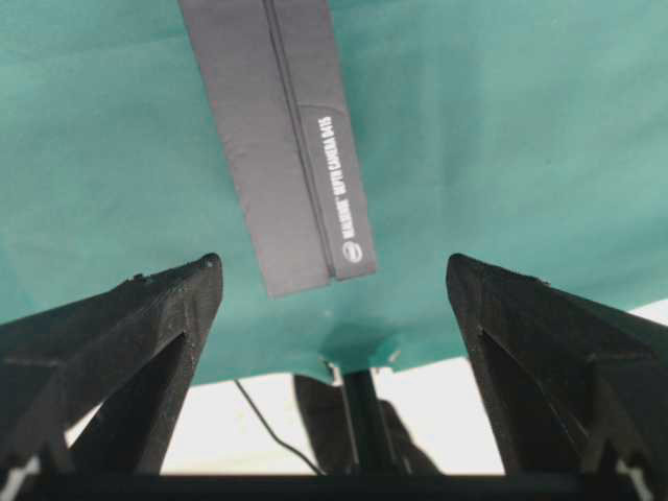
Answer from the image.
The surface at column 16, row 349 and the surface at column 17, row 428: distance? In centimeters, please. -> Roughly 1.5 cm.
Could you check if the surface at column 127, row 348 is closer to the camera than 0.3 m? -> Yes
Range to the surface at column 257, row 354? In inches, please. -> Around 17.3 in.
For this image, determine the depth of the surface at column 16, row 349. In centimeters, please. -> Maybe 10.0 cm.
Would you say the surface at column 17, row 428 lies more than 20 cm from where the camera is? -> No
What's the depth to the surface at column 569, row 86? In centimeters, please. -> 36.9 cm, roughly.
